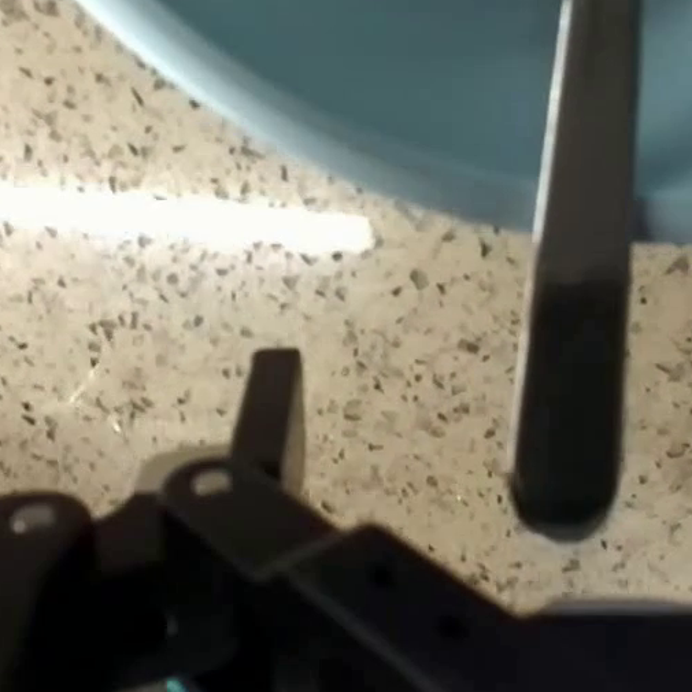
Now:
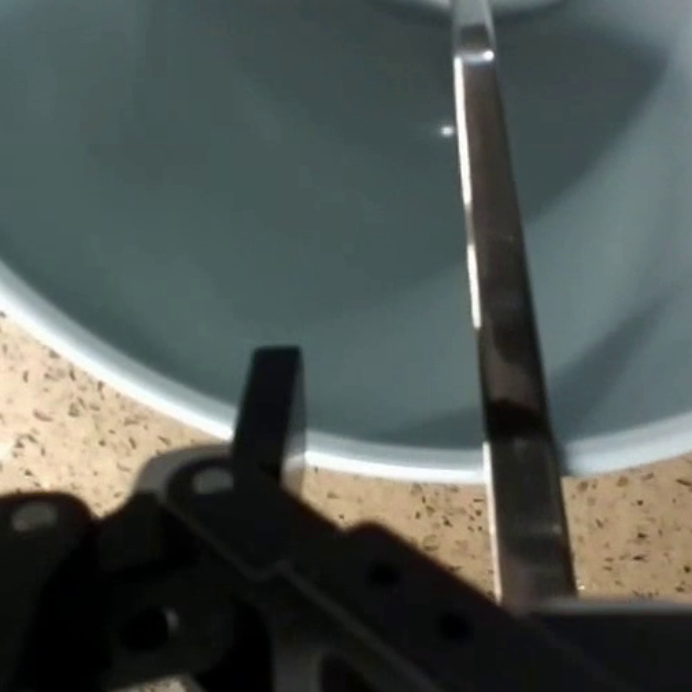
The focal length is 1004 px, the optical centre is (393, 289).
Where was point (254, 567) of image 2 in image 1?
on the gripper
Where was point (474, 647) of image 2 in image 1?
on the gripper
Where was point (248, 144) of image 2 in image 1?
out of view
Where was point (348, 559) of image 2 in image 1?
on the gripper
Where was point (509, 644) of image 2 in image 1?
on the gripper
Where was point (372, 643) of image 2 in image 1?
on the gripper
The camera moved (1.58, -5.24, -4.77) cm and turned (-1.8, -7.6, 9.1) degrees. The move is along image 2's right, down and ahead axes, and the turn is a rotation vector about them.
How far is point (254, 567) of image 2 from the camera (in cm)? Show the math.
Same point in image 1: it moves with the camera, so can't triangulate
Depth ≈ 9.8 cm
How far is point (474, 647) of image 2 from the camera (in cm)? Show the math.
Same point in image 1: it moves with the camera, so can't triangulate
Depth ≈ 8.3 cm
